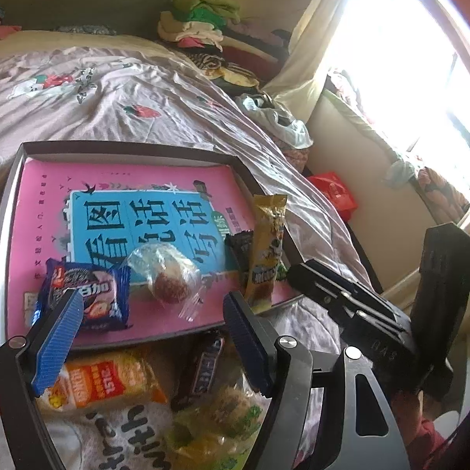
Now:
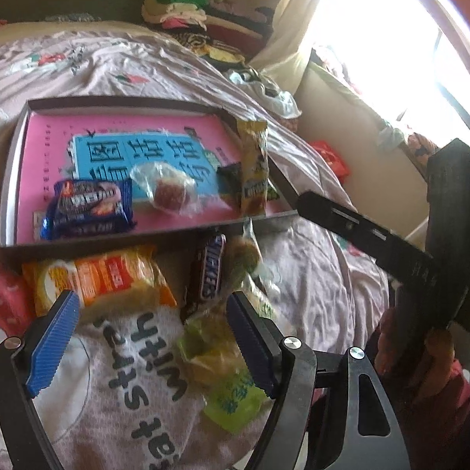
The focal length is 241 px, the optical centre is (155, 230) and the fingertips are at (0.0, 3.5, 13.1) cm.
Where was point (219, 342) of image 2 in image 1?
[204, 435]
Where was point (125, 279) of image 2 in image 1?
[117, 385]
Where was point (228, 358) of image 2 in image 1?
[211, 449]
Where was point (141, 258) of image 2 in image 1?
[134, 361]
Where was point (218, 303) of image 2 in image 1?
[208, 401]
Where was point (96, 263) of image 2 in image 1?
[88, 369]
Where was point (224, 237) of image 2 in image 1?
[223, 340]
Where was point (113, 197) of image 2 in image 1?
[108, 294]
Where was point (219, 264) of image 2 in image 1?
[215, 364]
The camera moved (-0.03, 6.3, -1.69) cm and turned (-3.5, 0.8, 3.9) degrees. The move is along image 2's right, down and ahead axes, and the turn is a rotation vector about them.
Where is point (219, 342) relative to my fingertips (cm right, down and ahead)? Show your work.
Same point in image 1: (204, 435)
Lens distortion: too large to triangulate
Depth by eye ≈ 15.4 cm
Right of the camera ≈ 4.5 cm
Down from the camera ≈ 7.9 cm
Offset = (right, down, depth) - fingertips = (4.5, 7.9, 15.4) - (0.0, 3.5, 13.1) = (4.5, 4.4, 2.3) cm
Between the fingers? no
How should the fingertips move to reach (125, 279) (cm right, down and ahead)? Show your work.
Same point in image 1: (117, 385)
Lens distortion: too large to triangulate
Depth by eye ≈ 15.6 cm
Right of the camera = (x - centre x) × depth / focal length = (125 - 155) × 15.6 / 241 = -1.9 cm
Down from the camera = (y - centre y) × depth / focal length = (279 - 230) × 15.6 / 241 = 3.2 cm
Offset = (right, down, depth) - fingertips = (-1.9, 3.2, 15.6) - (0.0, 3.5, 13.1) = (-1.9, -0.3, 2.5) cm
Between the fingers? no
